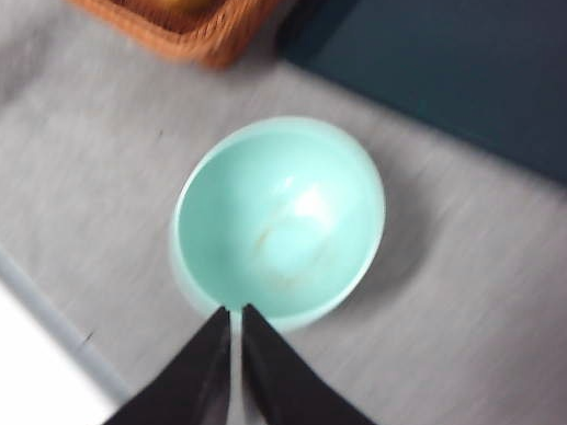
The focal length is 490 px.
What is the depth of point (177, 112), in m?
0.397
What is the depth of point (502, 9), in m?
0.329
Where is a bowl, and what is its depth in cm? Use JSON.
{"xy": [279, 221], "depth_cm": 33.0}
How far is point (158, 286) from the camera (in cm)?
34.7
